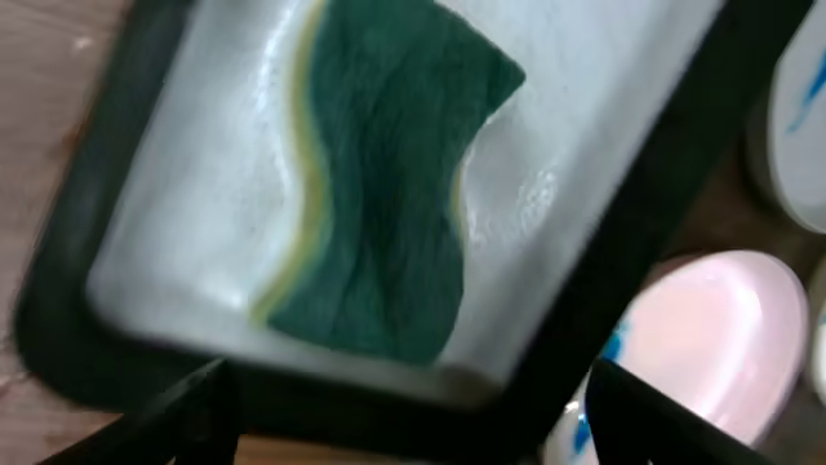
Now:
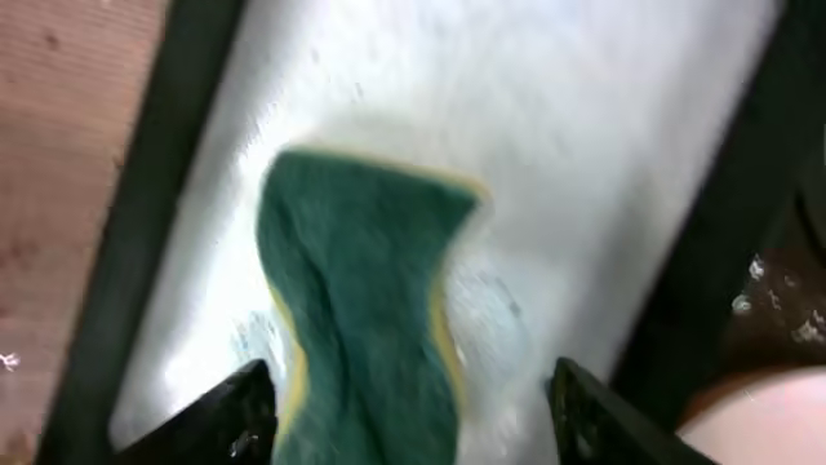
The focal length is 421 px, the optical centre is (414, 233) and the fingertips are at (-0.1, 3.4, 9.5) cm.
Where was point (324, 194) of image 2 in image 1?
[393, 27]
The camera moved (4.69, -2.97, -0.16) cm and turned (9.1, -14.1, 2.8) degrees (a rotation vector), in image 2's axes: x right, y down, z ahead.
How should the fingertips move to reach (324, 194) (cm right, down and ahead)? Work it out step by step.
Match in image 1: (393, 27)
Lens distortion: small
Without the rotation = (393, 27) rotated by (-9.1, 14.1, -2.8) degrees = (488, 101)
Parallax in x = 488 - 324 = 164 px
Pixels from centre = 488 - 414 = 74 px
Depth = (focal length * move right - pixels from centre * move ahead) / parallax = (421 * 4.69 - 74 * (-0.16)) / 164 = (1974.49 - (-11.84)) / 164 = 1986.33 / 164 = 12.1 cm
Right of the camera = (x - centre x) * depth / focal length = (324 - 414) * 12.1 / 421 = -2.6 cm
Down from the camera = (y - centre y) * depth / focal length = (194 - 233) * 12.1 / 421 = -1.1 cm
Offset = (right, down, depth) - fingertips = (-2.6, -1.1, 12.1) - (-0.1, 3.4, 9.5) = (-2.5, -4.5, 2.6) cm
Between the fingers? no
